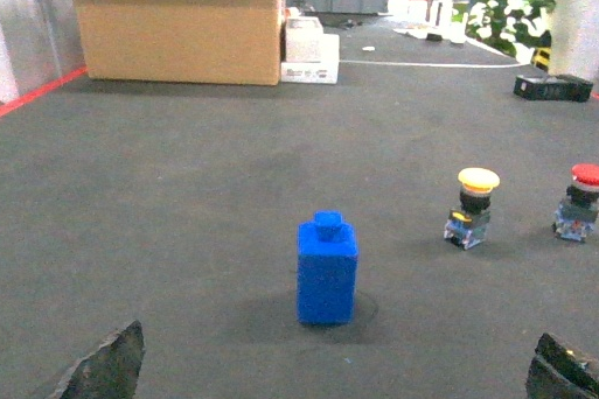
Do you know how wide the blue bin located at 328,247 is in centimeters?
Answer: I'd put it at 4.6 cm.
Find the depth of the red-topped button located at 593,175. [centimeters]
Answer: I'd say 49.2 cm.
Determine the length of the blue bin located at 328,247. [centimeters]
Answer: Looks like 9.5 cm.
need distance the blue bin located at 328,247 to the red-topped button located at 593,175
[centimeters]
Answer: My estimate is 32.1 cm.
